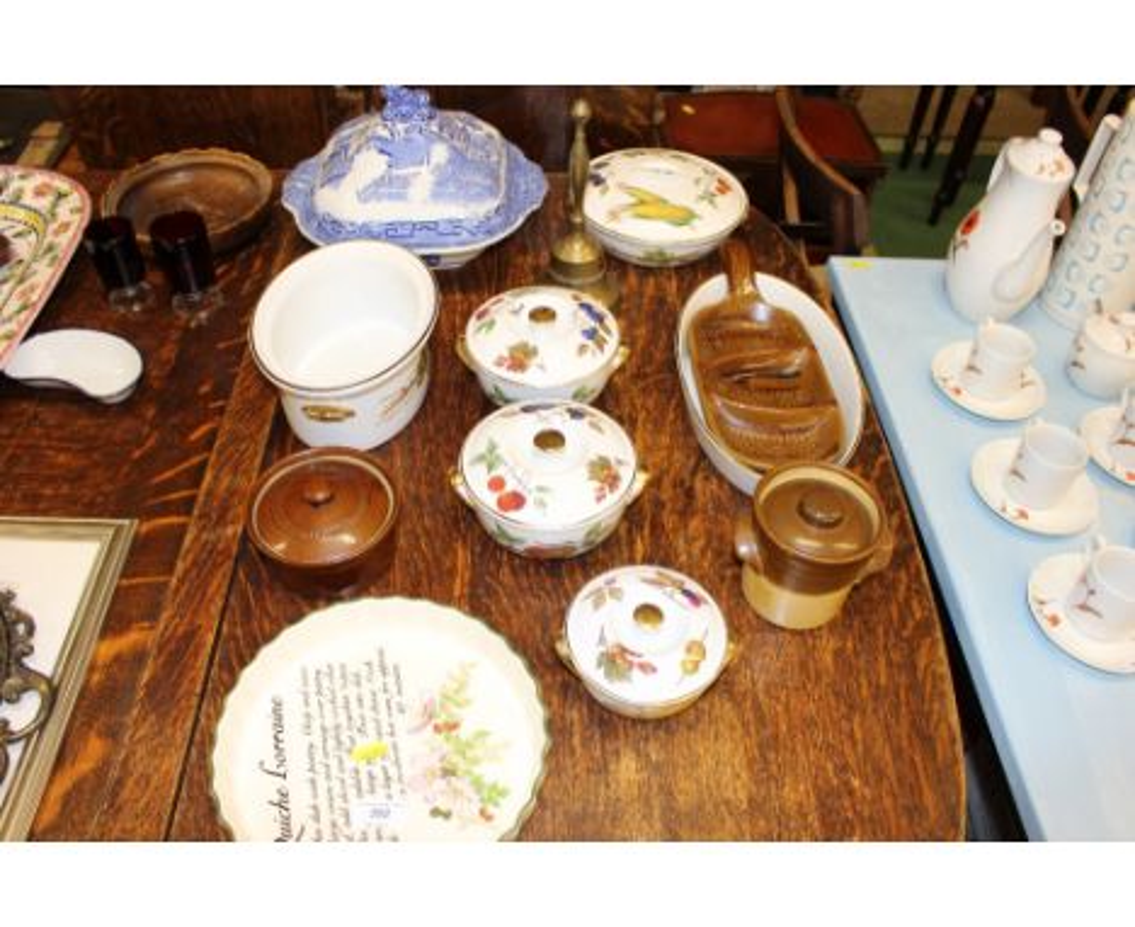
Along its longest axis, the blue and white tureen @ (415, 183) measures one foot.
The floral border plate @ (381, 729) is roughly one foot across.
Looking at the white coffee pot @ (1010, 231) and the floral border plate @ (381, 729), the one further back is the white coffee pot.
